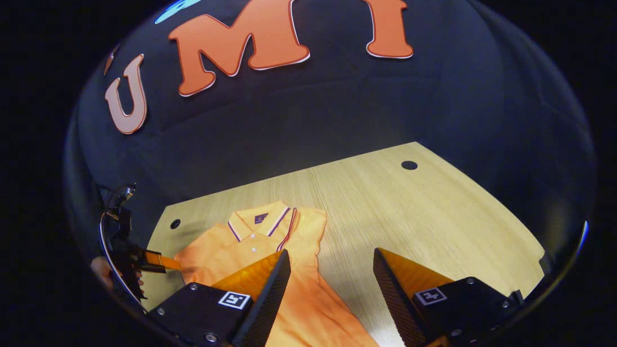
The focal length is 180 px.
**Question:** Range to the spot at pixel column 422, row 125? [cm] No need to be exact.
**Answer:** 54

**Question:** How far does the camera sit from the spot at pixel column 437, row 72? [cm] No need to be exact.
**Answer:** 40

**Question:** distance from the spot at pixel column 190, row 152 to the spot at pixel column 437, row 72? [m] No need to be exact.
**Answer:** 0.86

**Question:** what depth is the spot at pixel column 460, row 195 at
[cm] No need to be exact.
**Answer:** 34

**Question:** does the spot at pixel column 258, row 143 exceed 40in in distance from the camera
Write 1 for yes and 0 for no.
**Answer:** 0

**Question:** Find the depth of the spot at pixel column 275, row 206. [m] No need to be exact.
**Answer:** 0.44

